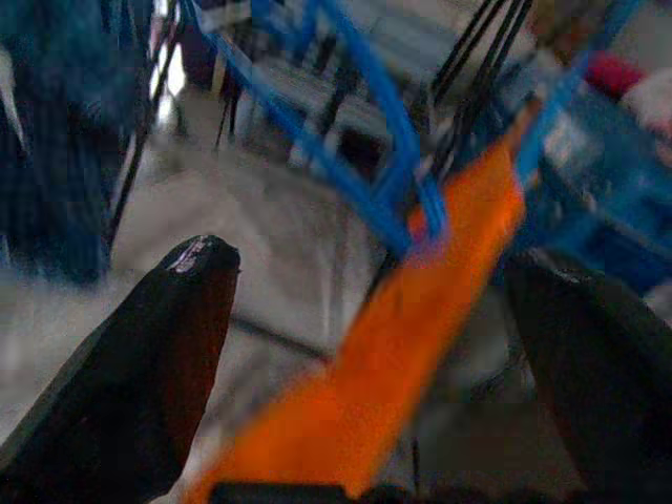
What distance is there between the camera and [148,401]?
0.06m

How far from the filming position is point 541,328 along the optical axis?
3.41 inches

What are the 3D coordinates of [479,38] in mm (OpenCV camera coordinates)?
(319, -464, 945)

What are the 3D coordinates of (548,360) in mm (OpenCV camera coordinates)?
(43, 23, 85)

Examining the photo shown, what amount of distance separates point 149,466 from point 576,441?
75 millimetres

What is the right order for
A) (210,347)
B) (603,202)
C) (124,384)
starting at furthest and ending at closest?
1. (603,202)
2. (210,347)
3. (124,384)

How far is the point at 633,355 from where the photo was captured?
6.4 cm

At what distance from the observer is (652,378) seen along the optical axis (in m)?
0.06

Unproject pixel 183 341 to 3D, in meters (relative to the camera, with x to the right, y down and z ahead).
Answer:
(-0.025, 0.016, 0.071)

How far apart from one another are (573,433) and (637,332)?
0.03 meters

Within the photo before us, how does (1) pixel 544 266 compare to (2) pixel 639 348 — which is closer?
(2) pixel 639 348

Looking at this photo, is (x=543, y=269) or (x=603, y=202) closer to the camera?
(x=543, y=269)

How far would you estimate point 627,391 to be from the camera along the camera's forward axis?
0.07 meters

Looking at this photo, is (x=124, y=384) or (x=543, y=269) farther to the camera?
(x=543, y=269)

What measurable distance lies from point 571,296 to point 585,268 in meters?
0.01

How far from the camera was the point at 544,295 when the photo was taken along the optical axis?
0.281 ft

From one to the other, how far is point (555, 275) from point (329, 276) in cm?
109.4

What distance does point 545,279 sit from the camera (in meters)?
0.09

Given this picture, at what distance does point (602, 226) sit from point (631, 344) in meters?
0.59

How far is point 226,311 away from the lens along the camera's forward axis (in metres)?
0.10

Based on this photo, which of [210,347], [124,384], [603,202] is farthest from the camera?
[603,202]

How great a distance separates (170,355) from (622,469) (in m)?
0.07

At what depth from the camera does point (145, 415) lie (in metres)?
0.06
